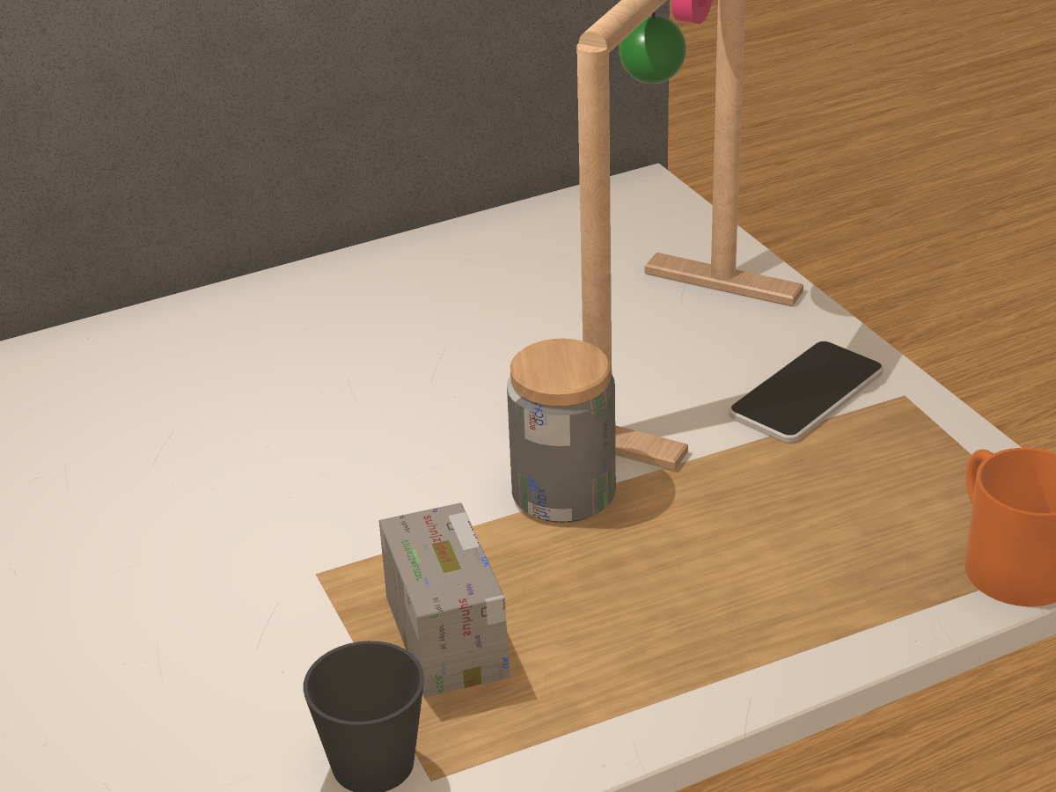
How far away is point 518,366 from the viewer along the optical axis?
1.495 metres

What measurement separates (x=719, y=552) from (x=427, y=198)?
62.6 cm

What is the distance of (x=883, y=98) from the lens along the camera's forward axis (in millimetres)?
3995

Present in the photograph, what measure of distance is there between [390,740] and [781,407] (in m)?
0.561

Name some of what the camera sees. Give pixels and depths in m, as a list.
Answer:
- box [444,598]: 1.341 m
- phone [805,392]: 1.674 m

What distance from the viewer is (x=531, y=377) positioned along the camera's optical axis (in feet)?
4.859

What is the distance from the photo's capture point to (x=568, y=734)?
133.5 cm

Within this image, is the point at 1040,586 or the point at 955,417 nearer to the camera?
the point at 1040,586

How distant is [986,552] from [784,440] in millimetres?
249

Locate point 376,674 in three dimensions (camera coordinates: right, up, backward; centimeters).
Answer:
(-10.9, -20.0, -131.5)

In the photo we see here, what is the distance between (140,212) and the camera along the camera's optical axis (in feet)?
5.934

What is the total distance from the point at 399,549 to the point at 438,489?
0.198 m

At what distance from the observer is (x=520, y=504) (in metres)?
1.547

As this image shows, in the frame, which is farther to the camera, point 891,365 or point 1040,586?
point 891,365

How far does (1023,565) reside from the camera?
4.631ft

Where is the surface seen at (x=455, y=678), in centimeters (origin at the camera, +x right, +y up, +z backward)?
(-5.4, -21.1, -136.9)

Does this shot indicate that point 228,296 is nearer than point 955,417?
No

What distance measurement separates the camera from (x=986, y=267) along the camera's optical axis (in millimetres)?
3385
